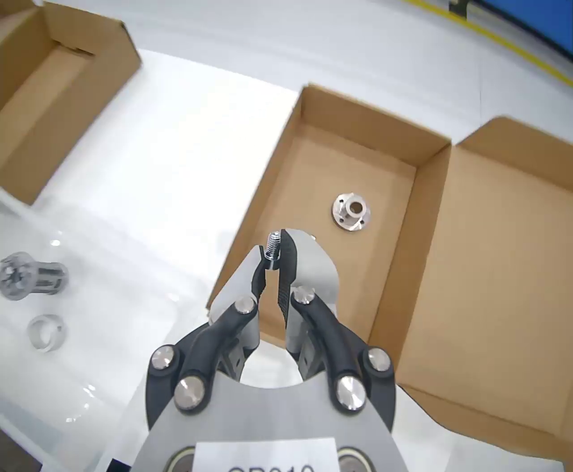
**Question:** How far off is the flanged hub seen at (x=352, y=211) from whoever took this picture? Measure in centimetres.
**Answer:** It's about 29.2cm away.

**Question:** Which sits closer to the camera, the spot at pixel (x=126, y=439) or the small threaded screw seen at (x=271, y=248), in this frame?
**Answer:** The small threaded screw seen at (x=271, y=248), it seems.

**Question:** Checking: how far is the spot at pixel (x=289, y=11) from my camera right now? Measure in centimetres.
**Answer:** The camera is 96.4cm from the spot at pixel (x=289, y=11).

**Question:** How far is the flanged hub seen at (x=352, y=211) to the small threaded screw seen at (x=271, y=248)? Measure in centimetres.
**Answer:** roughly 20.7cm

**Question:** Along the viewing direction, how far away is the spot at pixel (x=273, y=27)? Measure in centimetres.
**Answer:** Looks like 94.2cm.

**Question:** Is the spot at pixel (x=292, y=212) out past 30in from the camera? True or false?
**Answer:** false

